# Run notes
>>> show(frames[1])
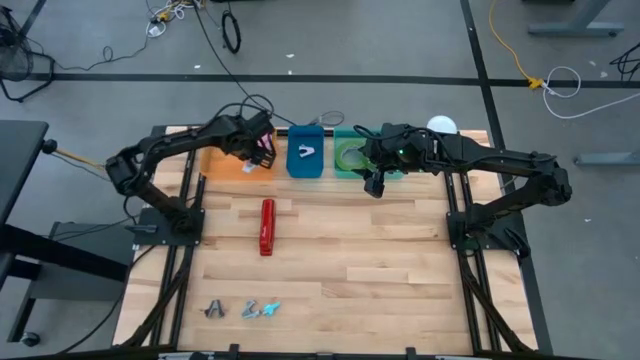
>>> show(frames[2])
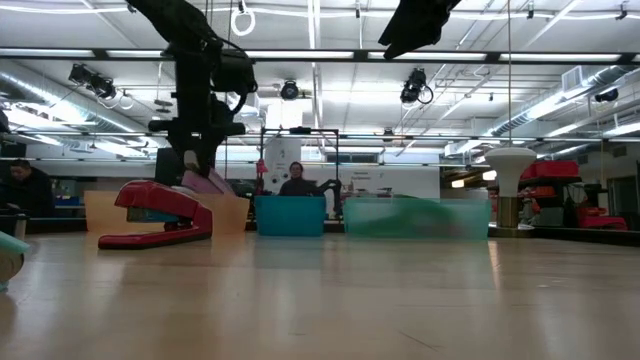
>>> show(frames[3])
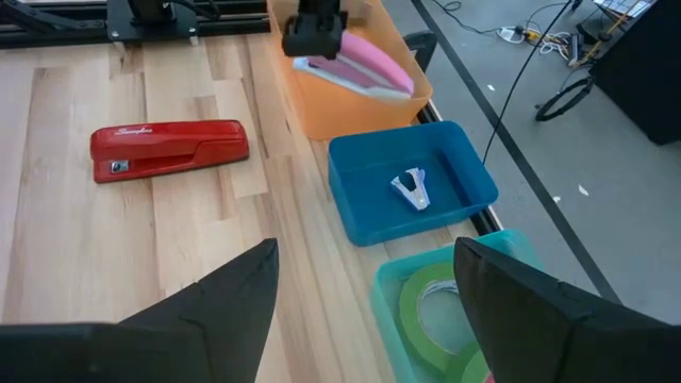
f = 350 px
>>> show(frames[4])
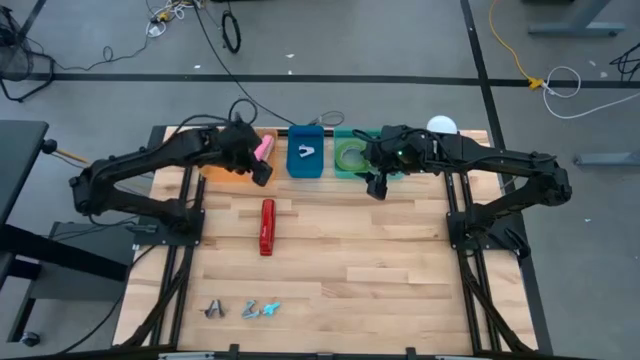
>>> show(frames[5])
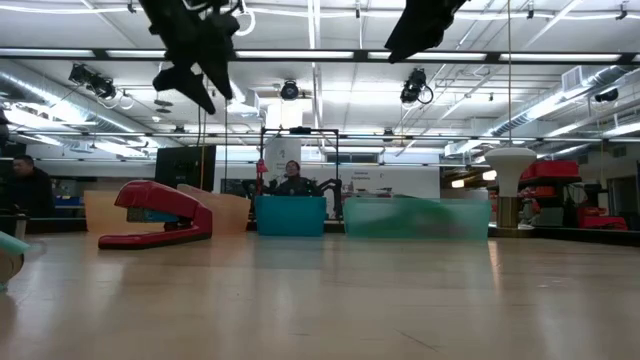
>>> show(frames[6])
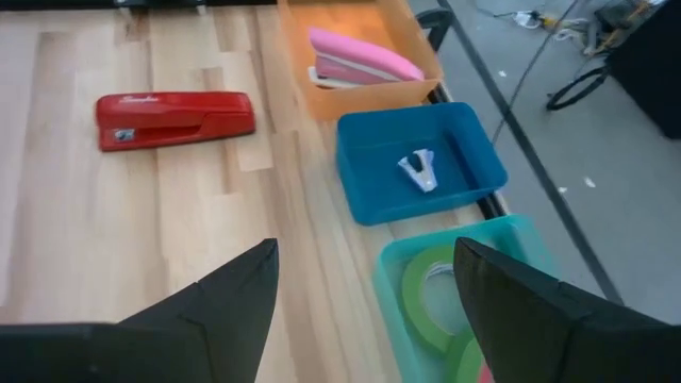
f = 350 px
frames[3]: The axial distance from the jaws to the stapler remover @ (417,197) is 327 millimetres.
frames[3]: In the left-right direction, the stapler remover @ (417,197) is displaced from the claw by 94 millimetres right.
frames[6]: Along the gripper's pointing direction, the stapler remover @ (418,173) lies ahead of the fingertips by 334 millimetres.
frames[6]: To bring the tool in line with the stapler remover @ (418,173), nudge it right.
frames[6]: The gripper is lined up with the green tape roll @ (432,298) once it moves 96 millimetres right and 191 millimetres down.
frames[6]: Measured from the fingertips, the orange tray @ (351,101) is 371 millimetres away.
